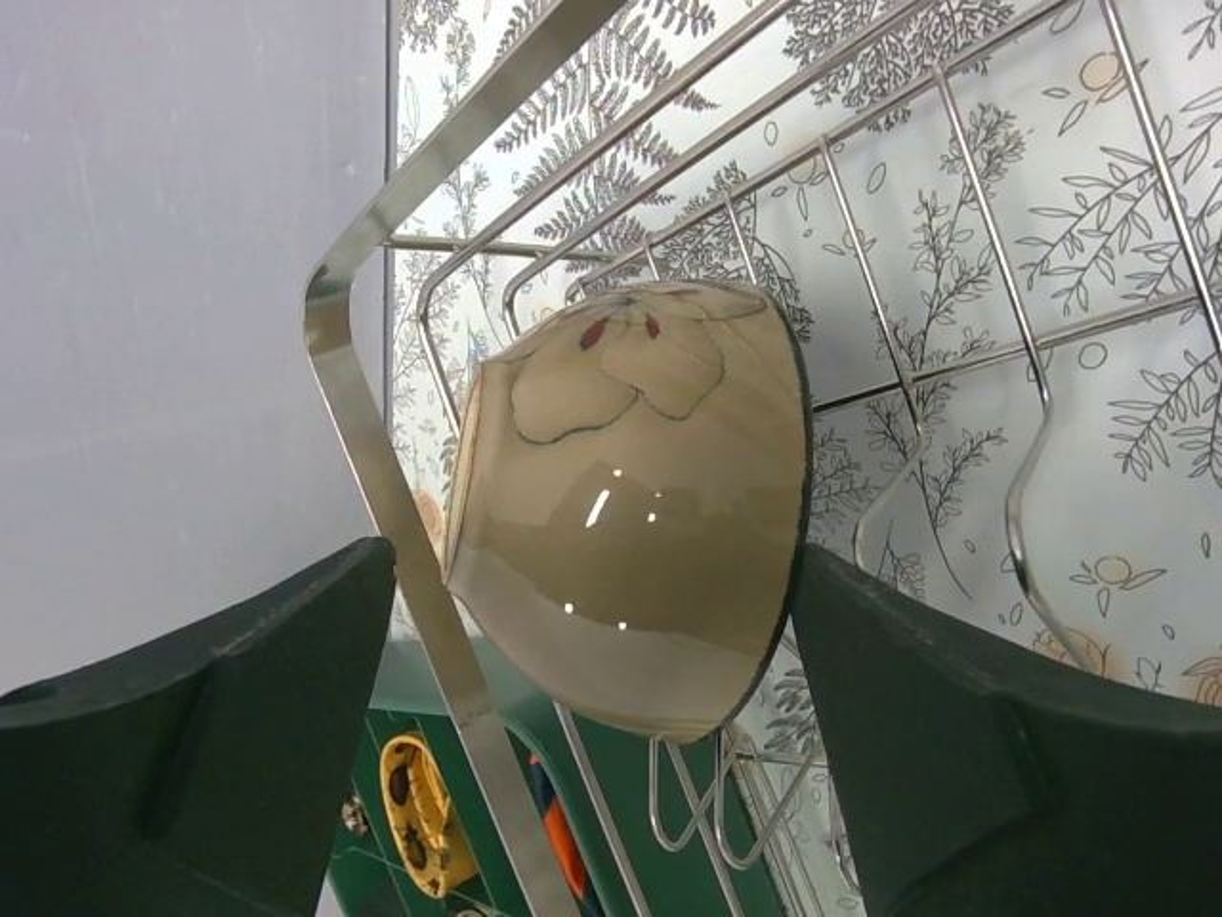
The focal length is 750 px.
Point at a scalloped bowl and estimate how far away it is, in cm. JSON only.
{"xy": [625, 530], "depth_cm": 13.5}
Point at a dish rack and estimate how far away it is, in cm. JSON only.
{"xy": [562, 27], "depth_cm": 12.1}
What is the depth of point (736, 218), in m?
0.230
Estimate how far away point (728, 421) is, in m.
0.133
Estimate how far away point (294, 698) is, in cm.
10.3
